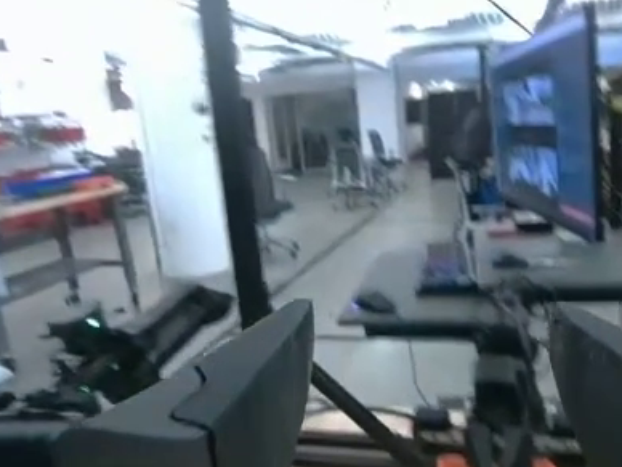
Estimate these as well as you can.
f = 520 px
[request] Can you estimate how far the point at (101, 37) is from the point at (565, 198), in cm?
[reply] Approx. 428.7 centimetres.
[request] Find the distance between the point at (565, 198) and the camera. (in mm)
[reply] Approx. 1025 millimetres.
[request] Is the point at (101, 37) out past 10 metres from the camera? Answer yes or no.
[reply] No.
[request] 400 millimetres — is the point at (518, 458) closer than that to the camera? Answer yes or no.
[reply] No.
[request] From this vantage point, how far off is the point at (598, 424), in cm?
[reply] Approx. 8.0 centimetres.
